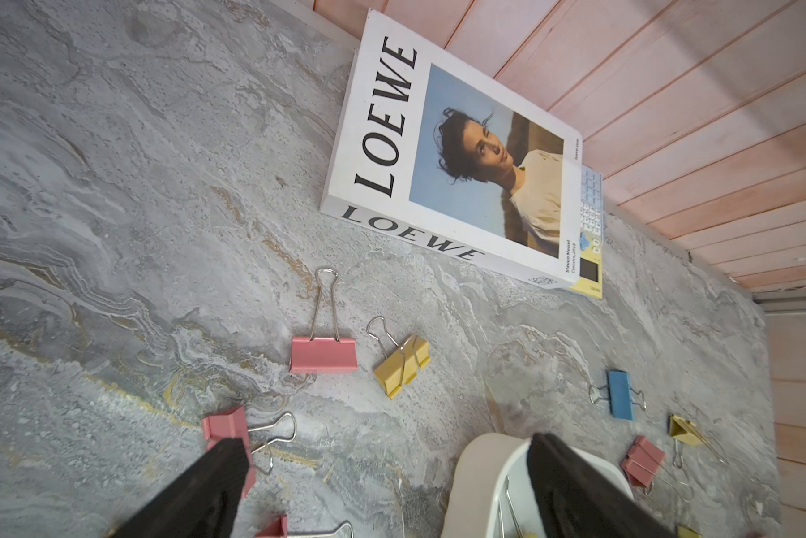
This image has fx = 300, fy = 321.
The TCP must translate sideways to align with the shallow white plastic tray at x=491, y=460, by 3 in to the right.
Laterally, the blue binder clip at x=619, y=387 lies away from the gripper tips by 11 in to the right.
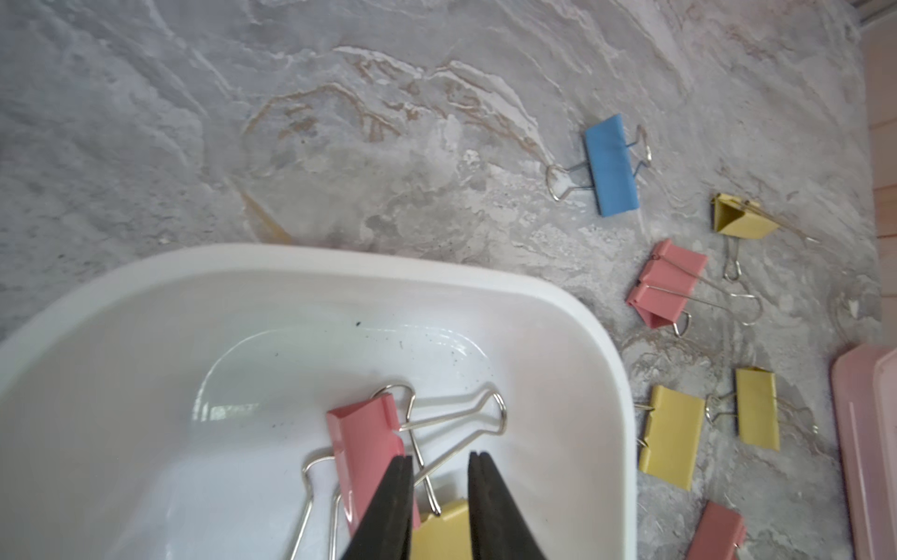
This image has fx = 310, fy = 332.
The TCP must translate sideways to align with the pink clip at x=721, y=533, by 7 in to the right.
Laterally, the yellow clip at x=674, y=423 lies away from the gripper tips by 5 in to the right.
